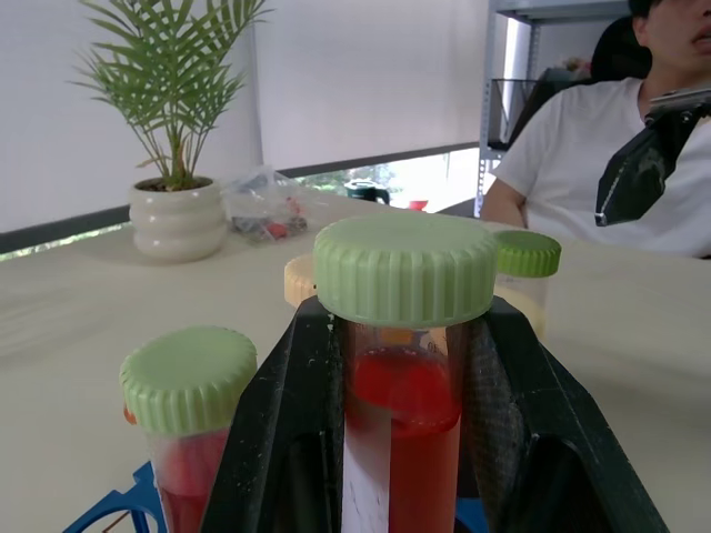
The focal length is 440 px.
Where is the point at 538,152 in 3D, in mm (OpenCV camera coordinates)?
(372, -236, 886)

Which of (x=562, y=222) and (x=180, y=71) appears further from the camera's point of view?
(x=562, y=222)

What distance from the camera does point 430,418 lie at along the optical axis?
0.08 m

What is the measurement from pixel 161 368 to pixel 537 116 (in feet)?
3.15

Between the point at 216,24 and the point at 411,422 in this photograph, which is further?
the point at 216,24

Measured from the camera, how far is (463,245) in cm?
7.2

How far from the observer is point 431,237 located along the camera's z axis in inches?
3.03

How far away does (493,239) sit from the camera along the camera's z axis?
7.8cm

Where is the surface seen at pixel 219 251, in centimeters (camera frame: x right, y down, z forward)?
(-16.7, -2.1, 53.9)

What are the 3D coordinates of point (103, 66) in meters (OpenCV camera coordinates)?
(-0.235, -0.190, 0.405)

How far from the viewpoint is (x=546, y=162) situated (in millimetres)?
883

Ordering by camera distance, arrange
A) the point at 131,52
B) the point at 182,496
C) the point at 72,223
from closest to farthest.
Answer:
1. the point at 182,496
2. the point at 131,52
3. the point at 72,223

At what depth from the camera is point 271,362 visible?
72 millimetres

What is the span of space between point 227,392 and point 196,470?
0.083ft

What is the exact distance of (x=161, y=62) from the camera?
0.41 m

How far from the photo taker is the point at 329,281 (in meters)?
0.07

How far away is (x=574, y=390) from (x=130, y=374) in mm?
98

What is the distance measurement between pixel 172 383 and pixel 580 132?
3.076 ft

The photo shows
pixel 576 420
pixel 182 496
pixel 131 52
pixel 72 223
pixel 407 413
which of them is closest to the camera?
pixel 576 420

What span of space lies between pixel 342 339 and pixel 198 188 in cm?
50.2

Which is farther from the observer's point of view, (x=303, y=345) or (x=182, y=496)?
(x=182, y=496)

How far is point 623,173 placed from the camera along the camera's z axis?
17.4 cm

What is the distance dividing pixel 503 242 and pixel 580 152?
0.78 metres
